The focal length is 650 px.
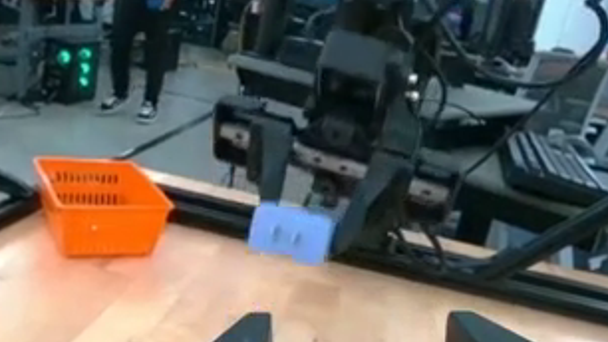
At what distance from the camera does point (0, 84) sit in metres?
4.708

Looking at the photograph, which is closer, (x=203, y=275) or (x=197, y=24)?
(x=203, y=275)

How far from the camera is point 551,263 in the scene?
83.9cm

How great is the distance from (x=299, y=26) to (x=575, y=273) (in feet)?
2.272

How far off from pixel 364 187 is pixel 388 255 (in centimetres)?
32.7

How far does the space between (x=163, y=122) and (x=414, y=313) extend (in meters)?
4.326

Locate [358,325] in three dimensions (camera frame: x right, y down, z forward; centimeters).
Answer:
(5.2, 14.7, 60.3)

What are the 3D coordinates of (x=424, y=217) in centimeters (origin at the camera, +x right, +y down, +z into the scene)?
(8.8, 3.5, 47.0)

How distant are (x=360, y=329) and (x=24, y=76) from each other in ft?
14.907

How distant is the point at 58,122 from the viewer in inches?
176.11

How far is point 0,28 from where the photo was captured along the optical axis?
4614mm

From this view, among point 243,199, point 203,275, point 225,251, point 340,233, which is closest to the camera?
point 340,233

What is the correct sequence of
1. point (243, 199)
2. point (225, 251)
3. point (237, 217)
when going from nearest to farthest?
point (225, 251) → point (237, 217) → point (243, 199)

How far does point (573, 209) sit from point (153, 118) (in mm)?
4232

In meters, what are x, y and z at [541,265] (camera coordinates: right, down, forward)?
(0.303, 0.121, 0.817)

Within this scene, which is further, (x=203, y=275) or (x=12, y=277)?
(x=203, y=275)

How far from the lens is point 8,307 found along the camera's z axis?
51.1cm

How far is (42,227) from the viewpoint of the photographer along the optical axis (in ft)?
2.213

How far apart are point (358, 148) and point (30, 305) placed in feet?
0.985

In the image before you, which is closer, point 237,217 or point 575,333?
point 575,333

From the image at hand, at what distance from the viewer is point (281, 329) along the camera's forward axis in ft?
1.857

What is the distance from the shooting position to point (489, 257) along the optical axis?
29.00 inches

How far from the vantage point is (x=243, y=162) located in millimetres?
496
